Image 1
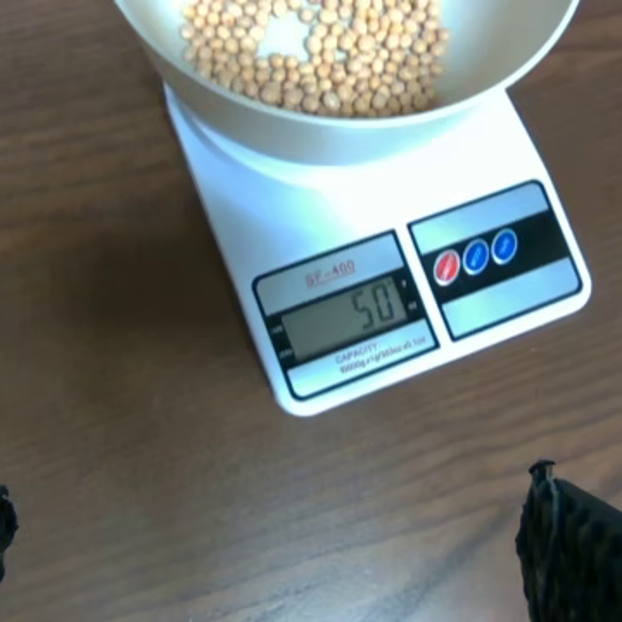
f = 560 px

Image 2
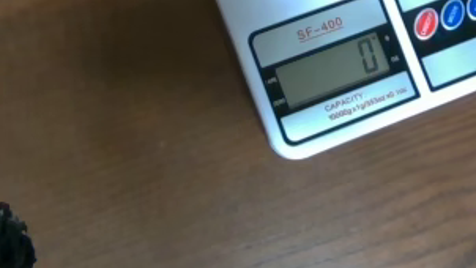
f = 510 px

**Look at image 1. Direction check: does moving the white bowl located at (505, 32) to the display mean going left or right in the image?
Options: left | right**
left

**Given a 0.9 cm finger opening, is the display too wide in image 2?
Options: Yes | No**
Yes

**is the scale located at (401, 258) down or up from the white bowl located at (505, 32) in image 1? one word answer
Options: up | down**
down

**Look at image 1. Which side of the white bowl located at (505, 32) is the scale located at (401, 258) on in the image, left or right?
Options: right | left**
left

